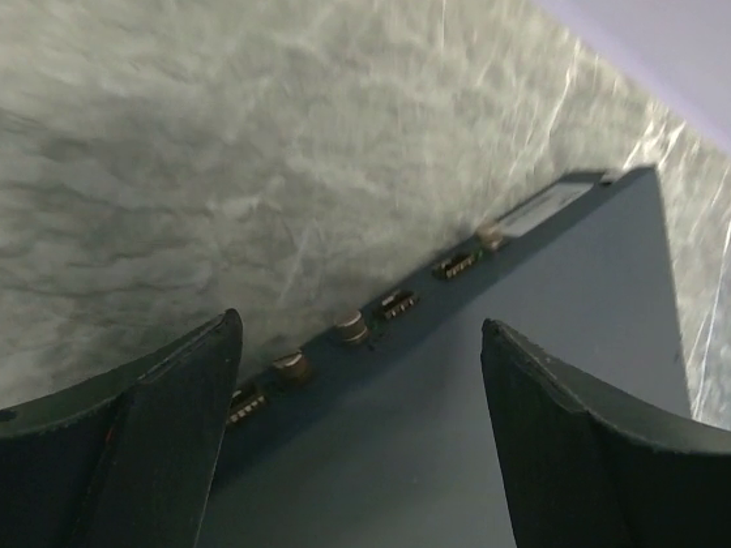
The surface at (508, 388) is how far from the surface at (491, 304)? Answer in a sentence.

That's roughly 5.8 centimetres.

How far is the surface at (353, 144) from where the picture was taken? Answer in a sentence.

Its depth is about 18.5 centimetres.

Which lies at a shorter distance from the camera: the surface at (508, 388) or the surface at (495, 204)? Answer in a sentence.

Pretty sure it's the surface at (508, 388).

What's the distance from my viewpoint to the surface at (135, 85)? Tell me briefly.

Maybe 14.6 centimetres.

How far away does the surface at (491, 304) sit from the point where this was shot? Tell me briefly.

17.5 centimetres or so.

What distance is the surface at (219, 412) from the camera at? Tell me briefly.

Somewhere near 13.3 centimetres.

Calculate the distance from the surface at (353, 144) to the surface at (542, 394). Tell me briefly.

Roughly 12.0 centimetres in a straight line.

